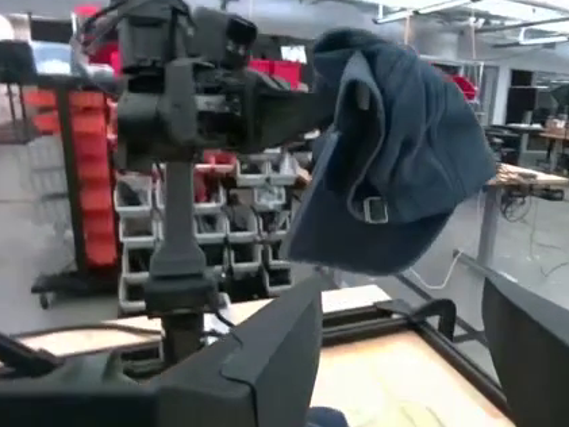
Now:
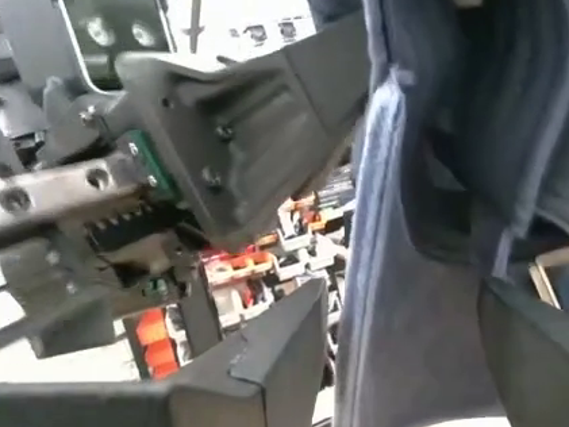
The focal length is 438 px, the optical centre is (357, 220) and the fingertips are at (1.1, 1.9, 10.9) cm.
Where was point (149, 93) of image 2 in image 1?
[251, 86]
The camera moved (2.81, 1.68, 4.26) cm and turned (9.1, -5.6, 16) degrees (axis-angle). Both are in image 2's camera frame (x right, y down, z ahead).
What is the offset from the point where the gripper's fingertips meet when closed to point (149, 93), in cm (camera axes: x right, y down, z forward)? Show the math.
Same point in image 1: (251, 86)
Lens distortion: small
Corrected for the turn = (251, 86) rotated by (-9.1, 5.6, -16) degrees = (276, 187)
Disparity in x = 276 - 149 = 127 px
Pixels from centre = 276 - 357 = -81 px
Depth = (focal length × move right - pixels from centre × move ahead) / disparity = (438 × 2.81 - (-81) × 4.26) / 127 = (1230.78 - (-345.06)) / 127 = 1575.84 / 127 = 12.4 cm
Right of the camera = (x - centre x) × depth / focal length = (149 - 357) × 12.4 / 438 = -5.9 cm
Down from the camera = (y - centre y) × depth / focal length = (93 - 220) × 12.4 / 438 = -3.6 cm
From the fingertips = (right, down, depth) - fingertips = (-5.9, -3.6, 12.4) - (1.1, 1.9, 10.9) = (-7.0, -5.5, 1.5) cm
Between the fingers? no
